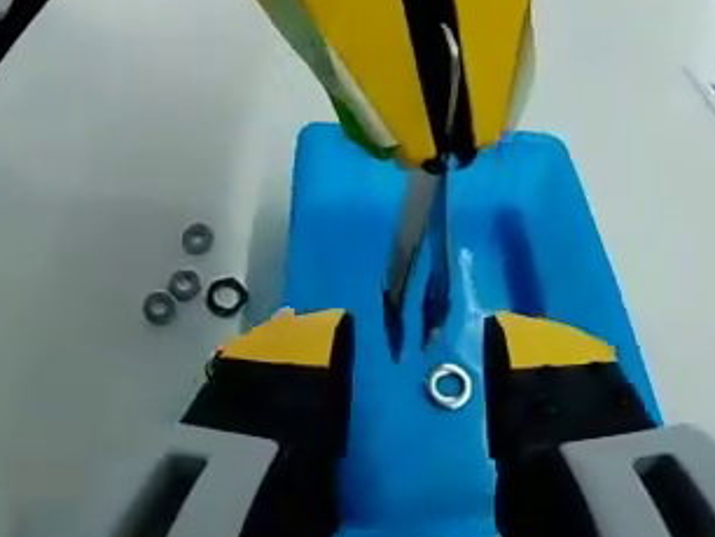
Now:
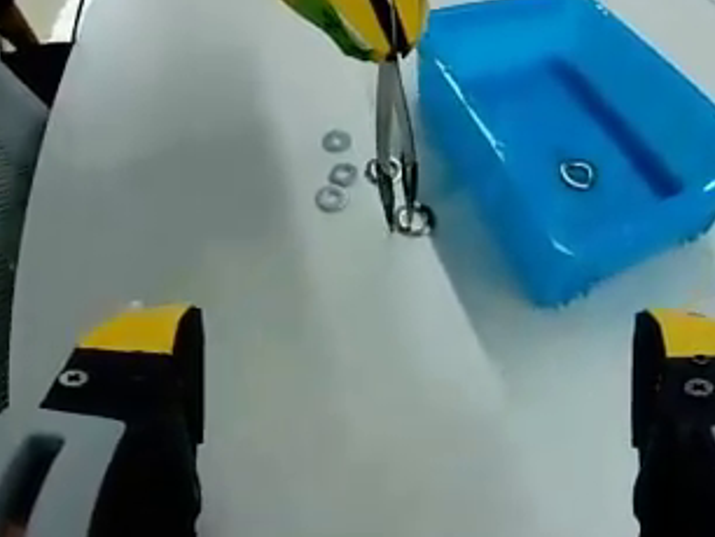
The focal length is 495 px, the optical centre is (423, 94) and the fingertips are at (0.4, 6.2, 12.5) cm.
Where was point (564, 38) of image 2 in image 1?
[525, 195]
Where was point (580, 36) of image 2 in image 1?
[544, 195]
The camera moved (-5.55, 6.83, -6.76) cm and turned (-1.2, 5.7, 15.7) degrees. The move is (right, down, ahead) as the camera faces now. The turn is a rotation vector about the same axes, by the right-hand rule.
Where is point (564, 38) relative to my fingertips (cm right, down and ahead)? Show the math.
In image 1: (525, 195)
Lens distortion: small
Without the rotation = (525, 195) rotated by (1.2, -5.7, -15.7) degrees = (496, 159)
Parallax in y = 159 - 38 = 121 px
Pixels from centre = 159 - 94 = 65 px
Depth = (focal length · move down - pixels from centre · move ahead) / parallax = (495 · 6.83 - 65 · (-6.76)) / 121 = (3380.85 - (-439.4)) / 121 = 3820.25 / 121 = 31.6 cm
Right of the camera ≈ 9.3 cm
Down from the camera ≈ -3.7 cm
From the fingertips = (right, down, depth) - fingertips = (9.3, -3.7, 31.6) - (0.4, 6.2, 12.5) = (8.9, -9.9, 19.1) cm
Between the fingers? no
